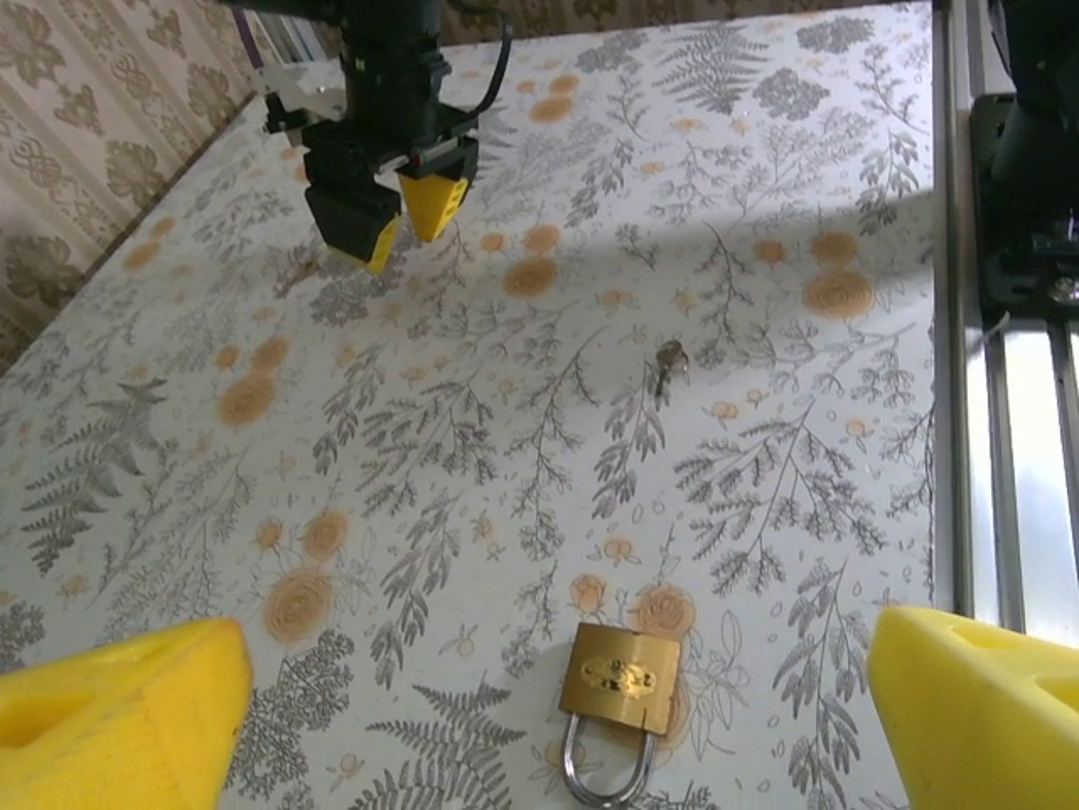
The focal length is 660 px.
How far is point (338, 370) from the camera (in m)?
0.462
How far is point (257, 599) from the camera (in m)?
0.368
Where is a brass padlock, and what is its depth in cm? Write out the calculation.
Pixel: (624, 670)
Edge pixels: (559, 708), (667, 729)
Apparent size = √((667 − 559)² + (729 − 708)²) = 110 px
Physical size ≈ 4.6 cm
Distance = focal length × physical size / apparent size = 660 × 4.6 / 110 = 27.6 cm
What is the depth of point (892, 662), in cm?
8.8
